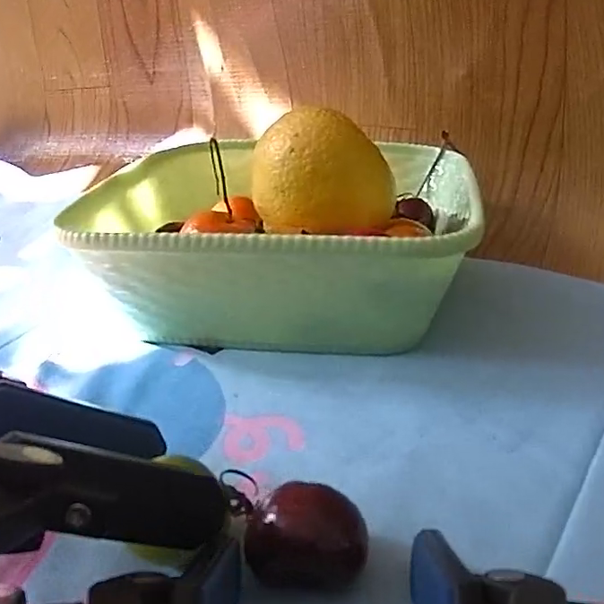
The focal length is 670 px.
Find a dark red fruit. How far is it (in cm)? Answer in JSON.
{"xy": [305, 537], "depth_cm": 15.3}
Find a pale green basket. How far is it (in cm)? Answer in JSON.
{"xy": [310, 294], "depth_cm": 23.9}
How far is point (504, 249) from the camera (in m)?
0.371
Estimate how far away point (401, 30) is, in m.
0.345
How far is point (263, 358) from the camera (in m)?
0.262
